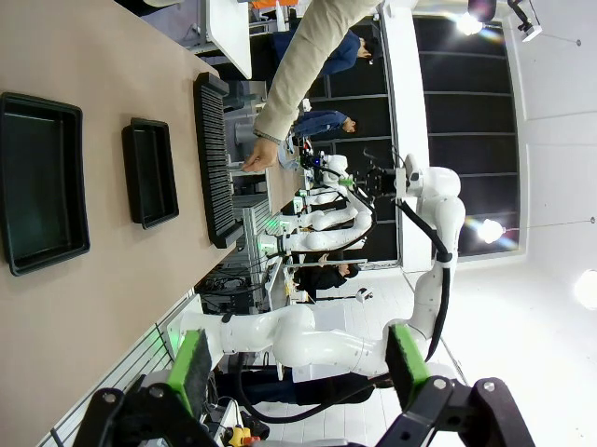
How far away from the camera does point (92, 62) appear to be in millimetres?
404

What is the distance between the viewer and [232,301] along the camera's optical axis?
2.277 meters

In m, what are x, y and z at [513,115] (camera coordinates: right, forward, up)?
(3.642, 4.697, 1.905)

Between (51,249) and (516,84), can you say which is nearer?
(51,249)

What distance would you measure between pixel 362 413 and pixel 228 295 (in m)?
1.734

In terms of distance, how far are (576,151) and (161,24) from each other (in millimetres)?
4927

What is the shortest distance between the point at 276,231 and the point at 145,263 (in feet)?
5.554

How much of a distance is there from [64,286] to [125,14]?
0.477m

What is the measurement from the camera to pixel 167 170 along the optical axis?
2.087 feet

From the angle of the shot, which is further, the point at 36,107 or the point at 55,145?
the point at 55,145

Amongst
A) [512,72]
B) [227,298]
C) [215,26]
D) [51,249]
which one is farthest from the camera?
[512,72]

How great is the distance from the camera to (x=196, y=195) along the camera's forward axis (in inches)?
32.84

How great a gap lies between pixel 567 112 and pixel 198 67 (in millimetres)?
4758

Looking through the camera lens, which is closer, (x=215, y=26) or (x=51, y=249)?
(x=51, y=249)

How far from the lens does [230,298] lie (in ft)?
7.564

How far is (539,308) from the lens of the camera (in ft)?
11.720

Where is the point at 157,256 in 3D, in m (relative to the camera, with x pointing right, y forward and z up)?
(-0.275, 0.614, -0.056)

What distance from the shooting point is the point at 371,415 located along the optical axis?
8.929 feet

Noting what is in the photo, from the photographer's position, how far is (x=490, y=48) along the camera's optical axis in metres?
4.481

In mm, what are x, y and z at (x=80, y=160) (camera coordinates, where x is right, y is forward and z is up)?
(-280, 364, 86)

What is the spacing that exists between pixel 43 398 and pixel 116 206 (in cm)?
31.8

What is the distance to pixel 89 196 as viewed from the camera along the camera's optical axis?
16.52 inches

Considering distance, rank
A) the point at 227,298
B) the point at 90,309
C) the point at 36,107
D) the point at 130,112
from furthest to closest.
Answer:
the point at 227,298 > the point at 130,112 > the point at 90,309 > the point at 36,107
